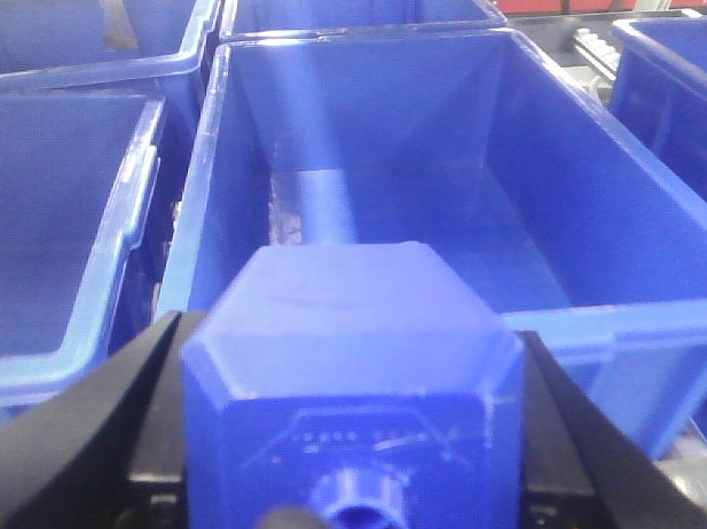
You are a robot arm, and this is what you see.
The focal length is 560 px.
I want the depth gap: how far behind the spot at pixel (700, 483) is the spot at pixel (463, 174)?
32.6 centimeters
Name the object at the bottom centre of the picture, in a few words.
A blue gripper part
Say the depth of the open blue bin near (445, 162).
74.7 centimeters
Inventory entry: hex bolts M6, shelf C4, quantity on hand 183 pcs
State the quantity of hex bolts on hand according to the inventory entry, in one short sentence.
There are 183 pcs of hex bolts on hand.
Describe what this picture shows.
A blue, blocky gripper part is held in front of several open blue plastic bins, and the one in the middle looks empty.
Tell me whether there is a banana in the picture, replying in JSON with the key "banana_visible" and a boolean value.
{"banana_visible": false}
